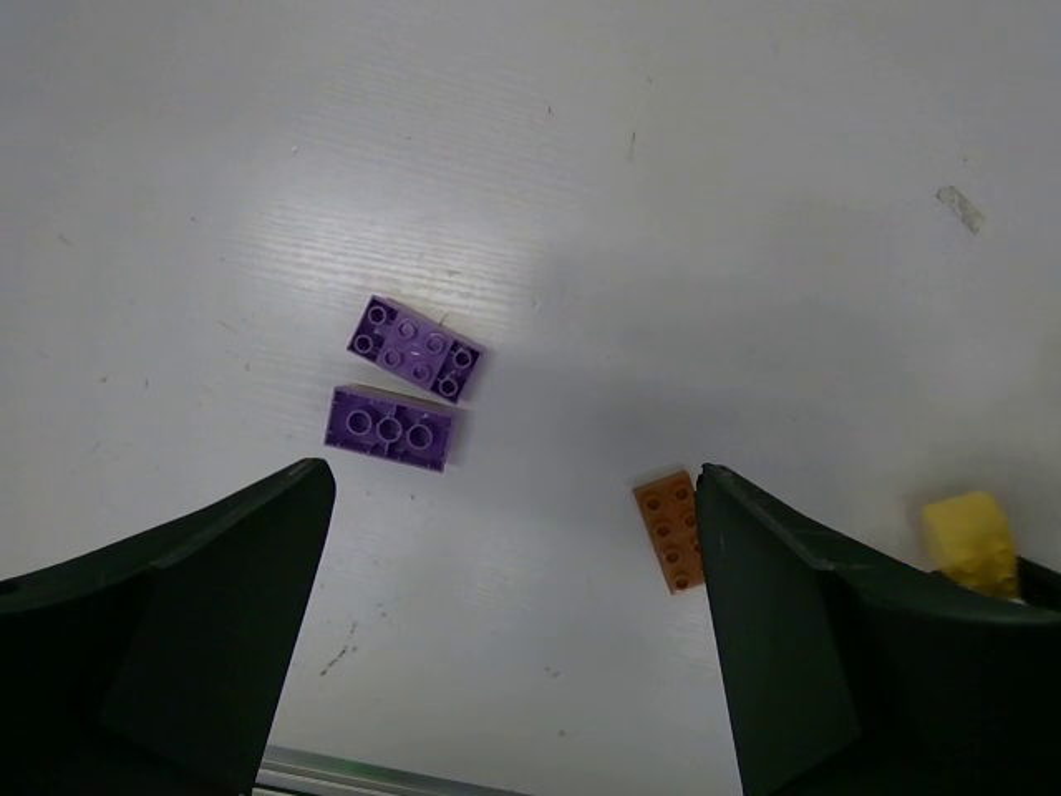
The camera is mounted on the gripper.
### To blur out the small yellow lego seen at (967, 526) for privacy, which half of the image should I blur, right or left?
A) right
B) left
A) right

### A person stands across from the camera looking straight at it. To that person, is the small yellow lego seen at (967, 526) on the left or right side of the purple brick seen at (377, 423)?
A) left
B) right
A) left

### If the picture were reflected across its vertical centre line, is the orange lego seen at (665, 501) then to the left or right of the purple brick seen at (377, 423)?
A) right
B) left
B) left

